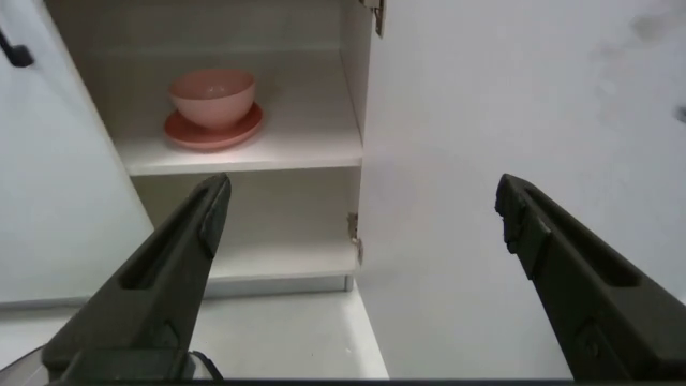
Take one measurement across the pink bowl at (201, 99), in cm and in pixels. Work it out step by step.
Actual size ≈ 12.2 cm
Edge pixels: (172, 99), (253, 99)
Size in pixels = 253 − 172 = 81 px
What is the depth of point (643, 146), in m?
0.130
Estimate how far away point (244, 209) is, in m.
0.841
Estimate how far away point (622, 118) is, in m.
0.137
